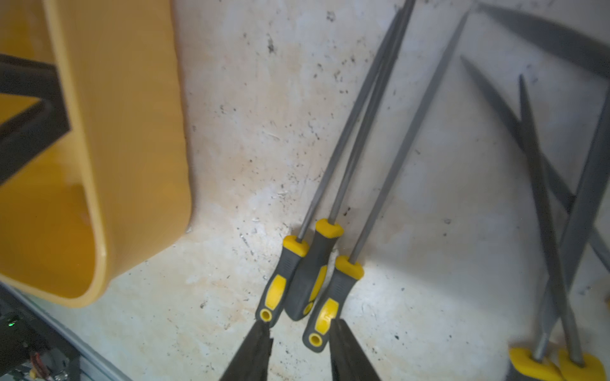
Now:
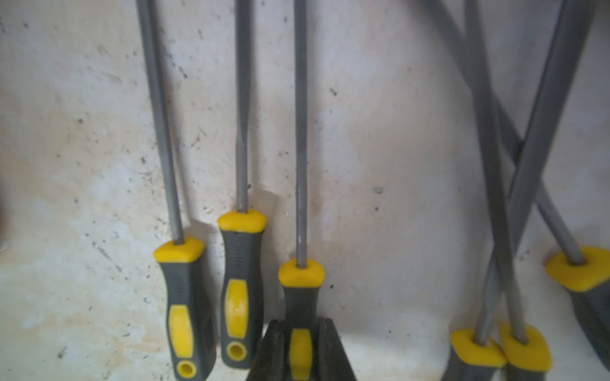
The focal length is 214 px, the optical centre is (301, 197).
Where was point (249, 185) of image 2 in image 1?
[348, 207]
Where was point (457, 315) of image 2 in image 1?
[516, 334]
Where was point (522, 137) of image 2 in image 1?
[573, 193]
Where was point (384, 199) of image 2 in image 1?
[452, 228]
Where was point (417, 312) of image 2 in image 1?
[476, 324]
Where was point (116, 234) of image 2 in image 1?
[256, 230]
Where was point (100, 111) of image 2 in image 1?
[263, 155]
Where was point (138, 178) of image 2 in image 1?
[276, 196]
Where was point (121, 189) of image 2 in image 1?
[265, 202]
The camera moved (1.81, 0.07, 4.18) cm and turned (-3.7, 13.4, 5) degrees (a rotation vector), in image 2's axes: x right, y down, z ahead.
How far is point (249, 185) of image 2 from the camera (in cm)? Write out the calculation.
In image 1: (348, 207)
Lens distortion: small
With the camera's turn undone = (348, 207) rotated by (3.7, -13.4, -5) degrees = (297, 191)
Shift in x = 297 - 249 = 48 px
Pixels from centre = 297 - 301 = -4 px
Depth = (focal length · move right - pixels from centre · move ahead) / shift = (214 · 1.81 - (-4) · 4.18) / 48 = (387.34 - (-16.72)) / 48 = 404.06 / 48 = 8.4 cm
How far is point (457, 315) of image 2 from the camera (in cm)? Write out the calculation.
In image 1: (516, 334)
Lens distortion: small, but non-square pixels can throw off triangulation
Depth ≈ 8.8 cm
